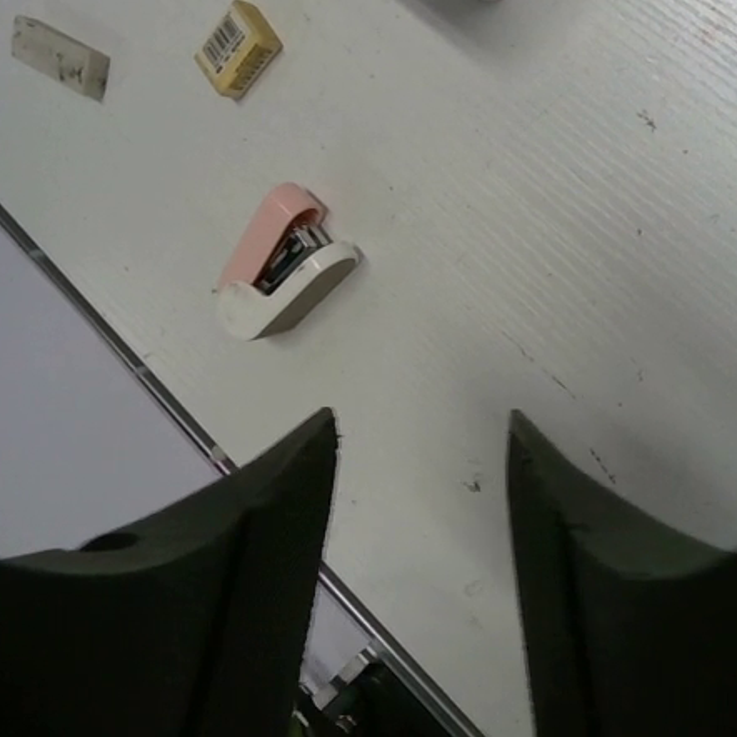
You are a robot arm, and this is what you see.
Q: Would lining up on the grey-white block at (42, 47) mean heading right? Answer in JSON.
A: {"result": false}
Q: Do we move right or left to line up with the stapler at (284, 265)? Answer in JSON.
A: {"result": "left"}
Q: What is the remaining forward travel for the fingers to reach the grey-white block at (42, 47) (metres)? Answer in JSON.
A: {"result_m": 0.230}
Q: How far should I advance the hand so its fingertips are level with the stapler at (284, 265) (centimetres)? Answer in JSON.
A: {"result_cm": 11.6}
